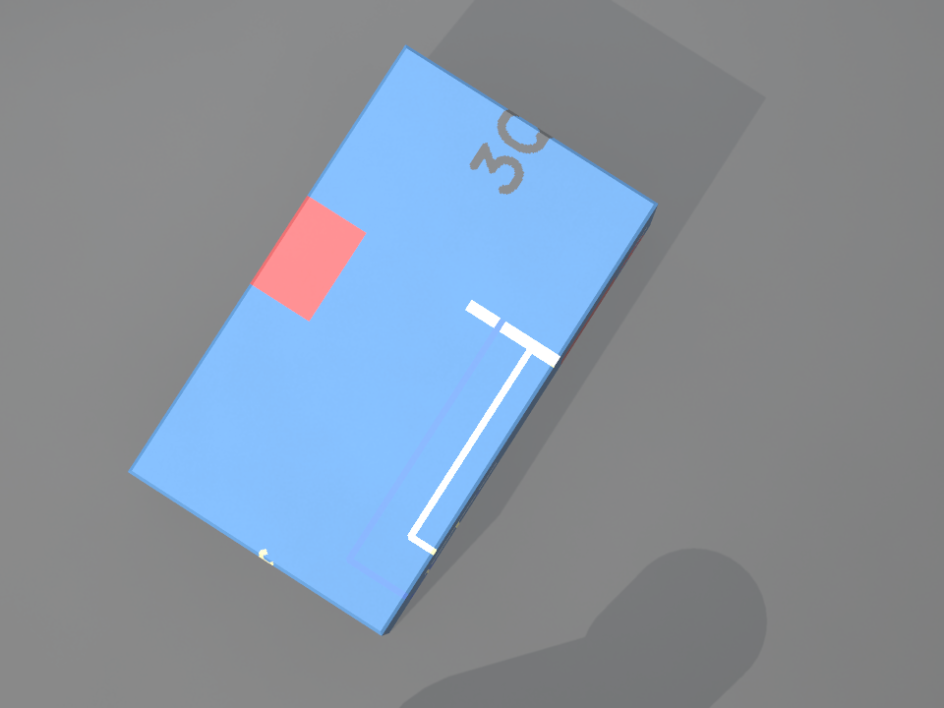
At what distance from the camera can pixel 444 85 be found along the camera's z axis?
64.8 cm

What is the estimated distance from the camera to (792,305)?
2.249 ft

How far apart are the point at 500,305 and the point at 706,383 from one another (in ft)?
0.225

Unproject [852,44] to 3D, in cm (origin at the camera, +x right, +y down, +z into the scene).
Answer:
(9.6, -7.8, 69.1)

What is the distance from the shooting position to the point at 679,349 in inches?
26.97

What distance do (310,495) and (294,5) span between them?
0.436 feet

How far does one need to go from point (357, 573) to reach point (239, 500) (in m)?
0.033

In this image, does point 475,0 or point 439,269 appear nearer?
point 439,269

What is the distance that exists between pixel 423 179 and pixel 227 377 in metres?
0.066

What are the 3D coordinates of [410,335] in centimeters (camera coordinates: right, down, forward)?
(-1.4, -0.4, 64.3)

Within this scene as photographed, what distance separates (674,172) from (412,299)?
86 millimetres

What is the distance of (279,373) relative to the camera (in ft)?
2.110

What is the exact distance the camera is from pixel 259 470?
2.104ft

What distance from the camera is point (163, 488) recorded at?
641mm

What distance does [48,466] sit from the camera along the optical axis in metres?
0.685

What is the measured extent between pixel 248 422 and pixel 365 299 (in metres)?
0.040

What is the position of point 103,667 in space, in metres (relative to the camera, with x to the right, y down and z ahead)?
(-0.092, 0.078, 0.680)

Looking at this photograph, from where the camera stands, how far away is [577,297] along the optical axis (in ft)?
2.112

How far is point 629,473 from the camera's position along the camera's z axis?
683 mm

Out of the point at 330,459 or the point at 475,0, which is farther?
the point at 475,0

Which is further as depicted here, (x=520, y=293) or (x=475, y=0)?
(x=475, y=0)
